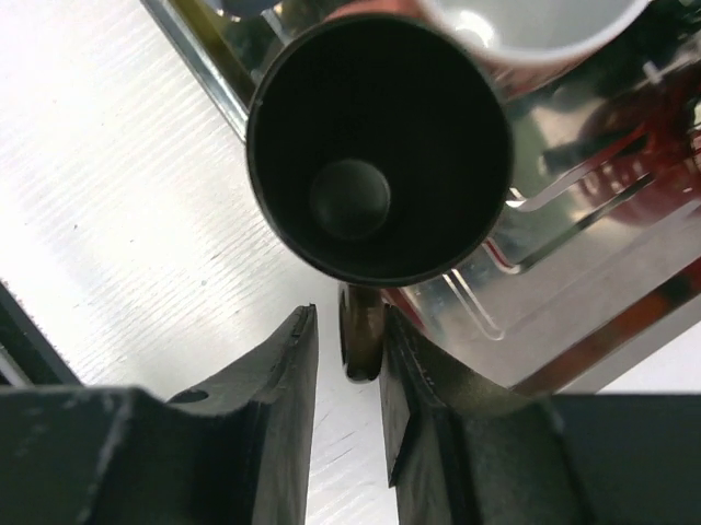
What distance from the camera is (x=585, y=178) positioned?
19.8 centimetres

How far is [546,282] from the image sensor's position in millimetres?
202

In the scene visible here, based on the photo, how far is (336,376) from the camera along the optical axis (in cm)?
20.4

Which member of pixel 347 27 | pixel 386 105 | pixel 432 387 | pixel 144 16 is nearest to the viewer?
pixel 432 387

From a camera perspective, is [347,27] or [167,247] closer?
[347,27]

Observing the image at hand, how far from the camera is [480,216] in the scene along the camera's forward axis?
112 millimetres

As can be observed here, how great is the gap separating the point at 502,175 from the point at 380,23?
0.157 feet

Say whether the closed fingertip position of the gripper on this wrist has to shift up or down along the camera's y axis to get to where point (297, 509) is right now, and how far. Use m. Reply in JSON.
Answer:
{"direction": "down", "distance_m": 0.037}

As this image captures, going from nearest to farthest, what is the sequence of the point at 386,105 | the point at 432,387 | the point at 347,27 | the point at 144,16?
the point at 432,387
the point at 347,27
the point at 386,105
the point at 144,16

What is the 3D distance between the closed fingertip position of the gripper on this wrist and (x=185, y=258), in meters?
0.09

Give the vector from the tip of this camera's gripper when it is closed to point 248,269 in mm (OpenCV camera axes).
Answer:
(-47, -17, 50)

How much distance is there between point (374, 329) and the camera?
0.13 meters

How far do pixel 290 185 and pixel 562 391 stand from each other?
0.16m

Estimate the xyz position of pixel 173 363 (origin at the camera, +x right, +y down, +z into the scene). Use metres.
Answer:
(-0.085, 0.045, 0.202)

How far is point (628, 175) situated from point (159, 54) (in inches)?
8.78

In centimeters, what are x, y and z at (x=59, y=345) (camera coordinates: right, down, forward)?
(-13.9, 3.7, 20.1)

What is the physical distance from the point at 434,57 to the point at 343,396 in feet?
0.50

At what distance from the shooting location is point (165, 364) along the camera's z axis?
7.96 inches

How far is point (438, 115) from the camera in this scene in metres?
0.12

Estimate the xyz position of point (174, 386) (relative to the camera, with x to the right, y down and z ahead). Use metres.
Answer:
(-0.085, 0.057, 0.203)

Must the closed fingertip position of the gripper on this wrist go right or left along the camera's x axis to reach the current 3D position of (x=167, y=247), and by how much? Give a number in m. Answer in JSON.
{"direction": "left", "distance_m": 0.084}

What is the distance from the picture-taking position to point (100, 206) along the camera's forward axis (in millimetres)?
196

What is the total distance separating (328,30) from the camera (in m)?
0.10

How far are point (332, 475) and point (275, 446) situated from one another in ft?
0.51

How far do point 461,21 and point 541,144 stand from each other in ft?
0.21

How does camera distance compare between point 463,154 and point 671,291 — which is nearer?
point 463,154
